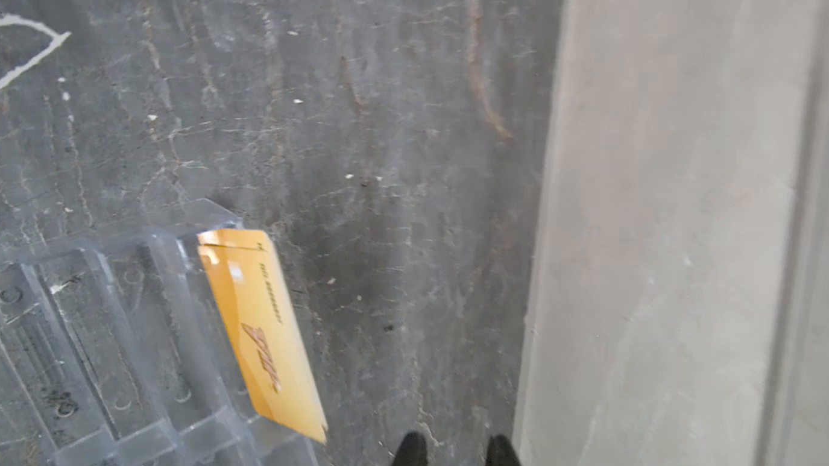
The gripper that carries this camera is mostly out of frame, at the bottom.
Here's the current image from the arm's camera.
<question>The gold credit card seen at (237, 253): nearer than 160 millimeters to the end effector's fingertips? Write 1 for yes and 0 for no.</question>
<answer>1</answer>
